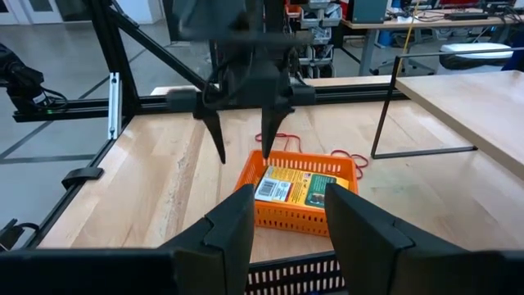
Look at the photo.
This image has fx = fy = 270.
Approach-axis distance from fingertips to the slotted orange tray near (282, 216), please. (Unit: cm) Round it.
19 cm
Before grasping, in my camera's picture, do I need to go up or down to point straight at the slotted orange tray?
Down
